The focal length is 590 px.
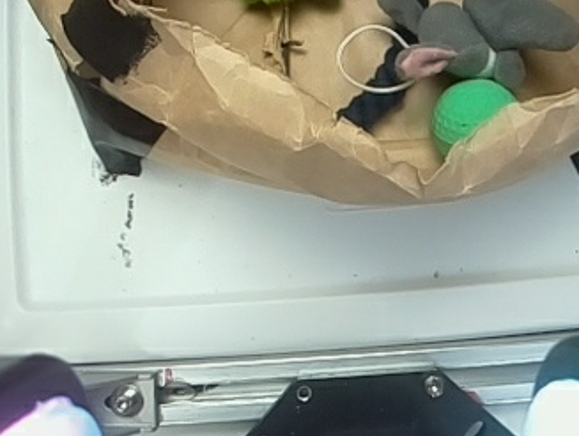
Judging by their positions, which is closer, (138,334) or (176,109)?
(176,109)

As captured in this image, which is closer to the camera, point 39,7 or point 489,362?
point 39,7

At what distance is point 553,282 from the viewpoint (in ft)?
0.929

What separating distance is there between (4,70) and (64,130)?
0.049 metres

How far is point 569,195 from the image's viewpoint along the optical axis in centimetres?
28.5

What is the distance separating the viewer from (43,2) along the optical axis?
0.187 m

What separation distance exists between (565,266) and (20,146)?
0.286 meters

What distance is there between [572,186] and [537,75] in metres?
0.059

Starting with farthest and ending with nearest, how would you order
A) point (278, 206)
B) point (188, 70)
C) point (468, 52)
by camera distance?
point (278, 206) > point (468, 52) > point (188, 70)

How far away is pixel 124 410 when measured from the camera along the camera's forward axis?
29.7 centimetres

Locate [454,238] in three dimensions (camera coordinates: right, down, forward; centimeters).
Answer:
(8.1, 1.0, 28.7)

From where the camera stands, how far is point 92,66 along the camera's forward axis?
0.184 m

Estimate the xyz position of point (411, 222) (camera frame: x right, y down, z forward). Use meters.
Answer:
(0.060, 0.002, 0.288)

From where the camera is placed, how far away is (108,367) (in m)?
0.301

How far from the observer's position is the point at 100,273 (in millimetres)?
301

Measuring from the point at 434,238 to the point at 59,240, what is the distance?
191 mm

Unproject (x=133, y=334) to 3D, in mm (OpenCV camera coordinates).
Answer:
(-79, 59, 297)

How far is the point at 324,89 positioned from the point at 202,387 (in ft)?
0.531

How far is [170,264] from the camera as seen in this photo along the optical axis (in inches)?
11.72

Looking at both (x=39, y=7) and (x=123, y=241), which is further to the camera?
(x=123, y=241)

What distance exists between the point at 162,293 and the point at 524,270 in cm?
18.1

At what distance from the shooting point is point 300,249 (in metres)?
0.292

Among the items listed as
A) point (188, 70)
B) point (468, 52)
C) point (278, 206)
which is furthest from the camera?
point (278, 206)
